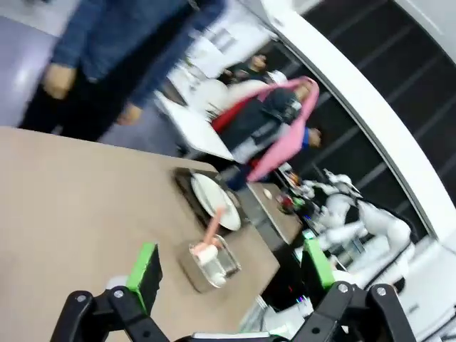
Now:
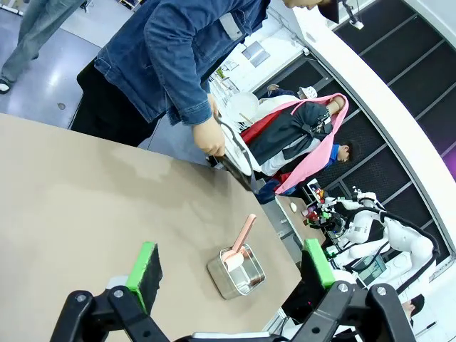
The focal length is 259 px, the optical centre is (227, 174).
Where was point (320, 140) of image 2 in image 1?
[291, 126]
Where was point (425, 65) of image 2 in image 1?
[395, 47]
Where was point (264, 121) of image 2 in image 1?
[233, 108]
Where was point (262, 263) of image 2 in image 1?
[236, 253]
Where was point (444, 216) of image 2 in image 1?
[420, 197]
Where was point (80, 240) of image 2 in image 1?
[48, 246]
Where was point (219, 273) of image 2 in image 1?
[193, 266]
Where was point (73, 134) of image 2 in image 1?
[36, 136]
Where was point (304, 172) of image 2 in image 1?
[276, 157]
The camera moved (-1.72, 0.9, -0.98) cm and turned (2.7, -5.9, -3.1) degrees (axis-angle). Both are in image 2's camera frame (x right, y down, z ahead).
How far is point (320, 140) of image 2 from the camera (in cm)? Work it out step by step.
Match in image 1: (291, 126)
Lens distortion: too large to triangulate
Depth by eye ≈ 198.4 cm
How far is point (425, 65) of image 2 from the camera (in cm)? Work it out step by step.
Match in image 1: (395, 47)
Lens distortion: too large to triangulate
Depth by eye ≈ 315.6 cm
